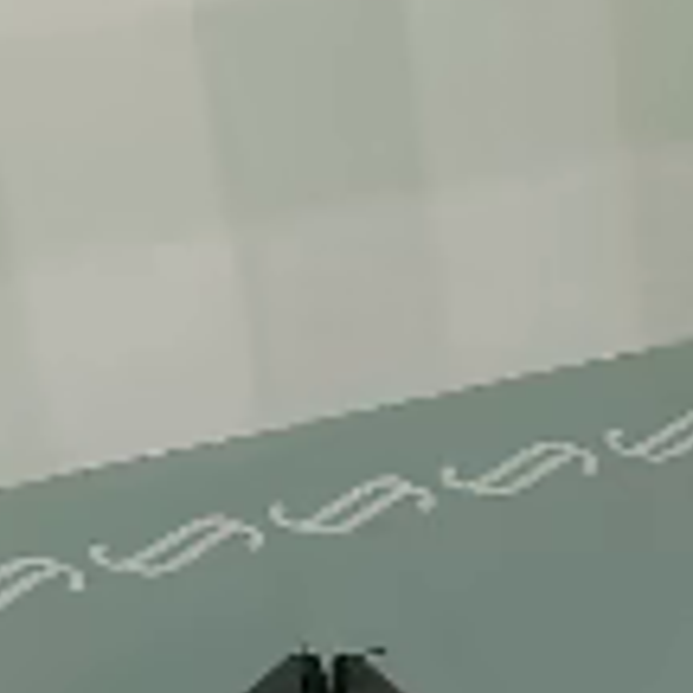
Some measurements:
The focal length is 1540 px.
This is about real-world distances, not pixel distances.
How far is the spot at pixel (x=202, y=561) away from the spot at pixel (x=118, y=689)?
3.0 centimetres

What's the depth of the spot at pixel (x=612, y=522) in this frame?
31.3 centimetres

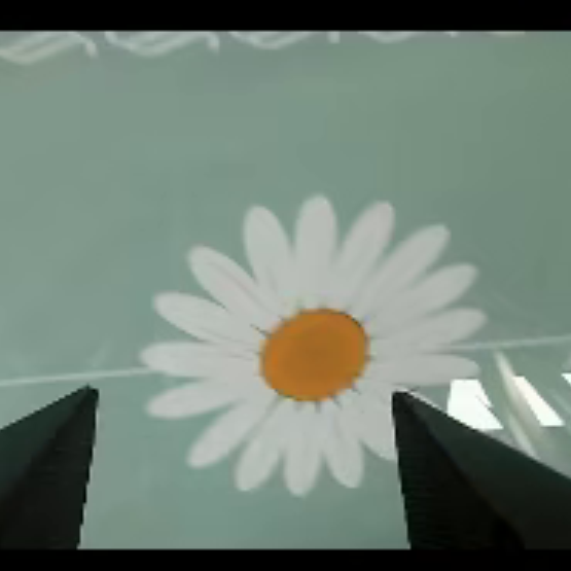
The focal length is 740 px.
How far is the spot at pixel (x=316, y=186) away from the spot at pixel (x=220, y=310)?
5.2 centimetres

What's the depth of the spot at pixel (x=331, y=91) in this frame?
22.6 centimetres

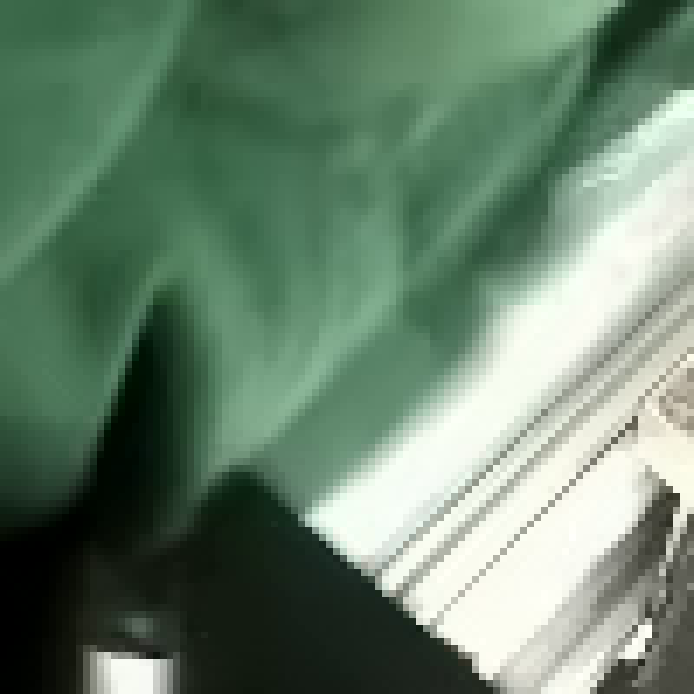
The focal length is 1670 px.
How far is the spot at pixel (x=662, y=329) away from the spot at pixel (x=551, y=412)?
5.0 centimetres

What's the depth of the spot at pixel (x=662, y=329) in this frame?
47.3 centimetres

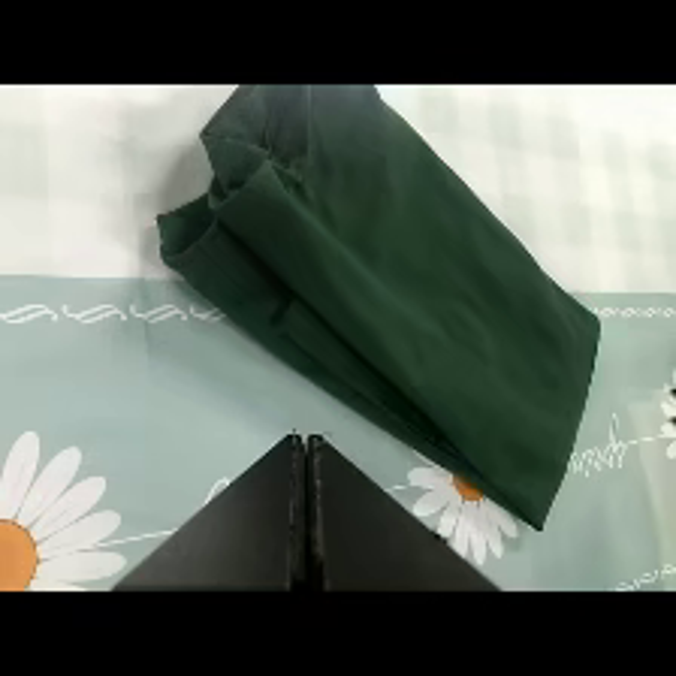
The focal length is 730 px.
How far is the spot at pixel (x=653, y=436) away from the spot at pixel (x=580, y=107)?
30.2 centimetres

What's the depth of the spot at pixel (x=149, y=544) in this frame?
36.3 centimetres

